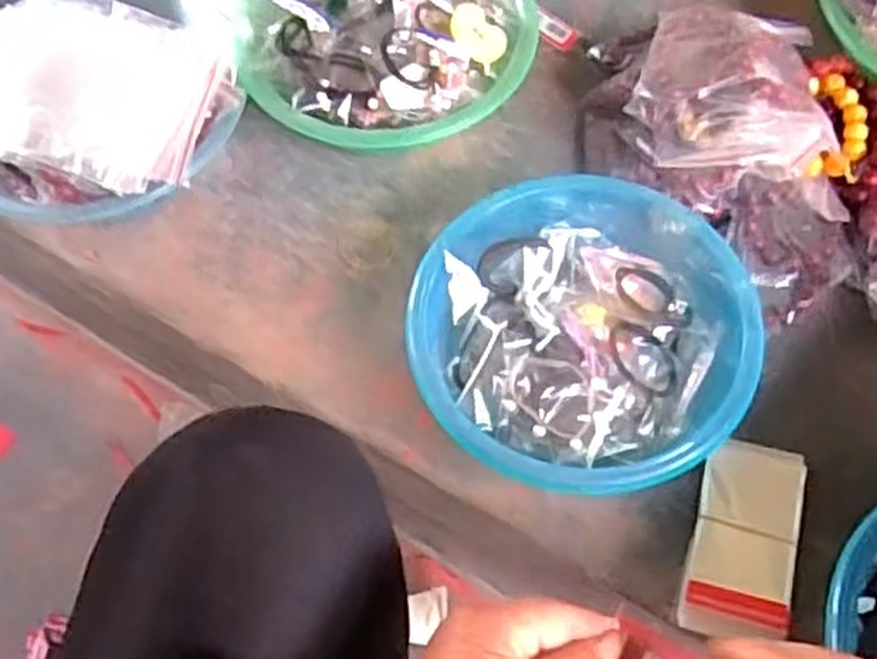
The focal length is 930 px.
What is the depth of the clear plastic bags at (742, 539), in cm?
59.8
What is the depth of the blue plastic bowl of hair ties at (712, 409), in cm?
63.4
